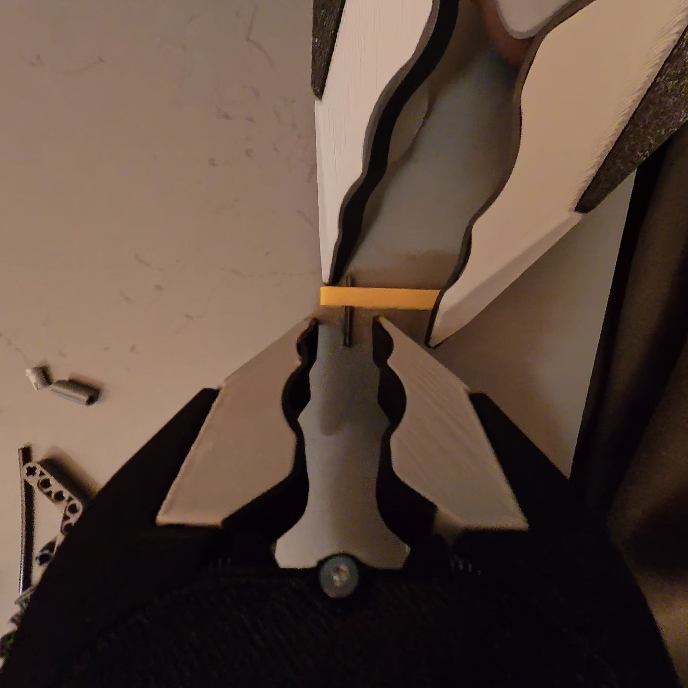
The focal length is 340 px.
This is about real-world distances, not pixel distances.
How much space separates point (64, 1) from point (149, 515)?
0.221 metres

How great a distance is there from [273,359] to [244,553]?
0.060 metres

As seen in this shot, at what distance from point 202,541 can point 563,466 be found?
0.161 metres

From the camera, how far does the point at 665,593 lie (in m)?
0.110

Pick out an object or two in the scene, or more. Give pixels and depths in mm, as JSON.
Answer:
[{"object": "axle", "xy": [347, 326], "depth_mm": 154}, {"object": "yellow beam", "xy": [397, 297], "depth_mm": 150}, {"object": "black angled beam", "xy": [51, 495], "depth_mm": 148}, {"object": "light table", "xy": [113, 171], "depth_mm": 157}]

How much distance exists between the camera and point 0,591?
154 millimetres

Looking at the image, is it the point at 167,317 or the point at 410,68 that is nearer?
the point at 410,68

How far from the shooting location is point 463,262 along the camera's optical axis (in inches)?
4.30

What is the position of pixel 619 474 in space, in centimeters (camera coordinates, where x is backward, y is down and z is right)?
(-14.5, 5.6, 11.8)

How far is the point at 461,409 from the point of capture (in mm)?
89

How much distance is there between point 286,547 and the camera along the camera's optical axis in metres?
0.155

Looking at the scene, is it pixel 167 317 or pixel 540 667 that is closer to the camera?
pixel 540 667

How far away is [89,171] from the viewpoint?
157 millimetres

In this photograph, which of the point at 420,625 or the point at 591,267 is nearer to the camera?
the point at 420,625

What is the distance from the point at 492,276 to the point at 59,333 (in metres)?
0.182

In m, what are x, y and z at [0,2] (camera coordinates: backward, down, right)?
(-0.157, -0.148, -0.149)

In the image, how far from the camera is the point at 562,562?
56mm

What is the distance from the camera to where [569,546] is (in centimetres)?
5.8
